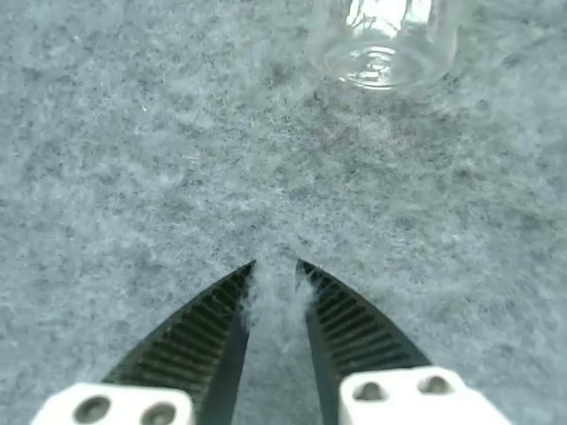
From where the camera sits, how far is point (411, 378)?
0.077 m

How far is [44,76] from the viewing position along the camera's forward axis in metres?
0.150

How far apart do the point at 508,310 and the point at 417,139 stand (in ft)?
0.201

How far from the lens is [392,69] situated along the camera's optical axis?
0.445ft

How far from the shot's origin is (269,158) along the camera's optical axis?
13.8 cm

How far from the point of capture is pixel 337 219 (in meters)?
0.134

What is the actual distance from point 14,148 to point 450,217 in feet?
0.517

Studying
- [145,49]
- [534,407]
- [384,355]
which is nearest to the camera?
[384,355]

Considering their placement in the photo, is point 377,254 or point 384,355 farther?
point 377,254

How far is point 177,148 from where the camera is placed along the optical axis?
142 millimetres

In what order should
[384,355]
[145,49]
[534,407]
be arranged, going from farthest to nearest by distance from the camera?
[145,49], [534,407], [384,355]

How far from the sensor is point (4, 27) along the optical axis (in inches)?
6.06

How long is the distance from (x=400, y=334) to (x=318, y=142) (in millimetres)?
69

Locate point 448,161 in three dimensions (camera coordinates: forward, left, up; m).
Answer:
(0.131, -0.054, 0.016)

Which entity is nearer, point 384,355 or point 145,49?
point 384,355

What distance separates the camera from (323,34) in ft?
0.457

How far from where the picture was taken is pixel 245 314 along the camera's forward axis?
11.5cm

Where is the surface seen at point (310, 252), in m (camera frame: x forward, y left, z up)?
(0.134, -0.009, -0.014)

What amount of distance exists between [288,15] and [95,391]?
0.128 metres

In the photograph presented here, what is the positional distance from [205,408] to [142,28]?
13.1 centimetres

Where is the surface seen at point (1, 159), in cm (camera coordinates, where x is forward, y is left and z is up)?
(15.0, 10.5, 1.9)

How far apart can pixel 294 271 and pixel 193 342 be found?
0.047m

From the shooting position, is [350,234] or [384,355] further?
[350,234]
